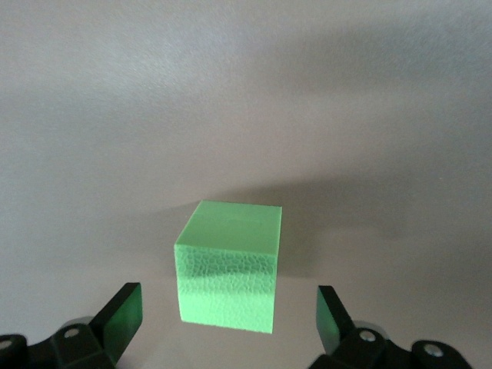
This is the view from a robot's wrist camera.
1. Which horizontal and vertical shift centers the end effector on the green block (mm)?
left: 2 and up: 28
